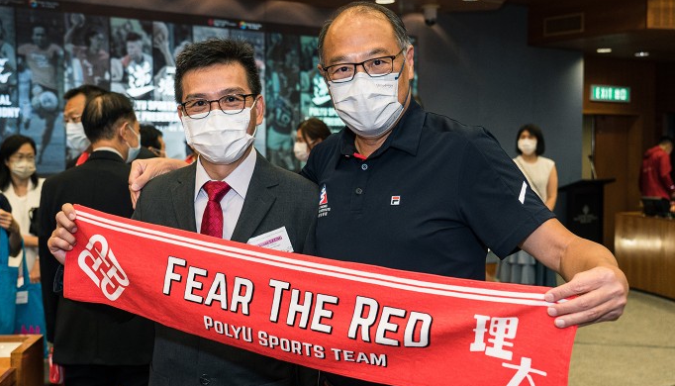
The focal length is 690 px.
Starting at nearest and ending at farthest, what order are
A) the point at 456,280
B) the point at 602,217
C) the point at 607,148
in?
the point at 456,280 < the point at 602,217 < the point at 607,148

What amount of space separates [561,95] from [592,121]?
315 centimetres

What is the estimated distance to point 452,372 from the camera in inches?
65.6

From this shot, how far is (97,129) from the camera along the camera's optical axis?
3.24 meters

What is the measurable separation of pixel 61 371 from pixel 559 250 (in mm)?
2680

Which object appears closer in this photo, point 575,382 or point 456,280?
point 456,280

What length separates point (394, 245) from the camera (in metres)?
1.76

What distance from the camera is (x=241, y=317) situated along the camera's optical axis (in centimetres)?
186

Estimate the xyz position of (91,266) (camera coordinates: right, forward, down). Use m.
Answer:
(-0.75, 2.09, 0.22)

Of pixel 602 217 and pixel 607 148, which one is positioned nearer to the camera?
pixel 602 217

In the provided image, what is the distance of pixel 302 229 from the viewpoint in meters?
1.96

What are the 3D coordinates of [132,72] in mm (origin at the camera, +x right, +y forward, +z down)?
(-2006, 6735, -1174)

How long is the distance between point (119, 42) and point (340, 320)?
565cm

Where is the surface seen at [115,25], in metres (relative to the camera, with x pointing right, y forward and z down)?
(-2.15, 6.69, -1.63)

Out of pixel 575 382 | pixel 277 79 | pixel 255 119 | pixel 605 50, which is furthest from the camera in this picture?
pixel 605 50

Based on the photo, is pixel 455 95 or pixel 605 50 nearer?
pixel 455 95

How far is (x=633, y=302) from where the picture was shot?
7748 mm

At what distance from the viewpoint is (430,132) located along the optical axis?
1.87 meters

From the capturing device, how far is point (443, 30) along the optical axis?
9.32 m

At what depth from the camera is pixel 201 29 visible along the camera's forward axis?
7.26 m

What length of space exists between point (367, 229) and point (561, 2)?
900 cm

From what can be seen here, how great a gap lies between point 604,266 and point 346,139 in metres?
0.85

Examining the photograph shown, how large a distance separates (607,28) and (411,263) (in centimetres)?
862
